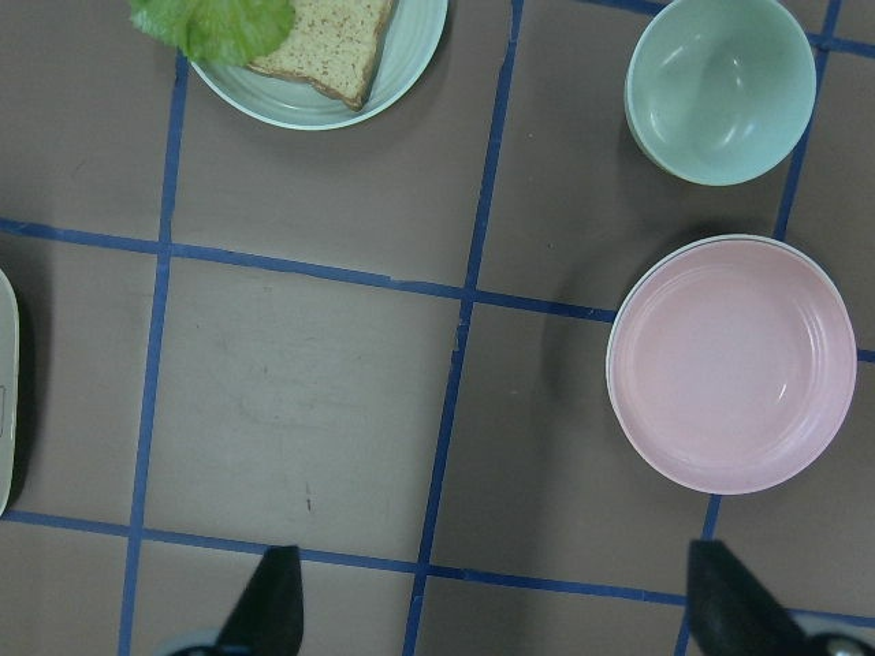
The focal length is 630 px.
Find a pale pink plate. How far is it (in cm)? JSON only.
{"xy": [734, 362], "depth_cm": 52.6}
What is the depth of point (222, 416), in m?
0.52
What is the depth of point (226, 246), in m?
0.50
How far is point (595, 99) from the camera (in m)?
0.50
